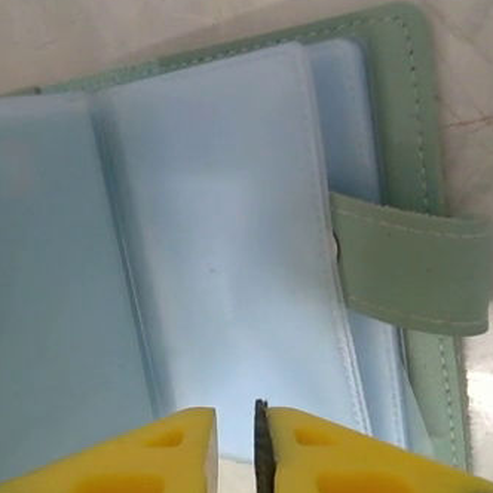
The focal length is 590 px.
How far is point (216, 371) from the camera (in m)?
0.14
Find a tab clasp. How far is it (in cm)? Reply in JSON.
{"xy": [415, 260], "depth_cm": 10.5}
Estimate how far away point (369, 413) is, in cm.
12.3
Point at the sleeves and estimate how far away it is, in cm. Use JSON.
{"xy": [208, 230], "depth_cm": 12.9}
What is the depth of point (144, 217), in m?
0.14
